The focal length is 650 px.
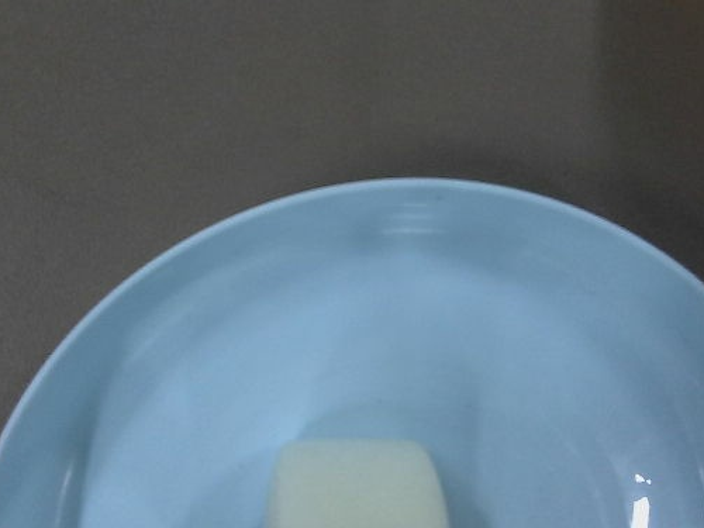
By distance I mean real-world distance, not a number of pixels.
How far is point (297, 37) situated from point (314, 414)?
0.283 feet

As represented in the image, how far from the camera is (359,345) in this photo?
15.1 centimetres

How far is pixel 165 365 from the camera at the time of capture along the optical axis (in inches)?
5.82

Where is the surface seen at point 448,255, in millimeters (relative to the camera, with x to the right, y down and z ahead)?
(21, -2, 147)

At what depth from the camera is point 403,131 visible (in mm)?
150

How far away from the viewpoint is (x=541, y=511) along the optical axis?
158 mm

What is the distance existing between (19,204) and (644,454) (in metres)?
0.154

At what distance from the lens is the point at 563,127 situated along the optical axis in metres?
0.152

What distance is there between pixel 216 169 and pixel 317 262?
0.104 feet

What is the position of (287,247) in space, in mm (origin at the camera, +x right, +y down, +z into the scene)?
(-14, -4, 141)

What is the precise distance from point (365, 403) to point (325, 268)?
0.033 meters

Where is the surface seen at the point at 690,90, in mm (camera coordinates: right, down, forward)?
(78, -40, 153)

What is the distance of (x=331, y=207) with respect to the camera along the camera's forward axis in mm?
132

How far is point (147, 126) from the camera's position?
146 mm

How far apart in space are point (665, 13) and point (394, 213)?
80 mm

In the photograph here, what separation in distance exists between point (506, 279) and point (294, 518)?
0.068 metres

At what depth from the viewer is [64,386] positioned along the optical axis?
134 millimetres

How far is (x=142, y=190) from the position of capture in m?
0.147
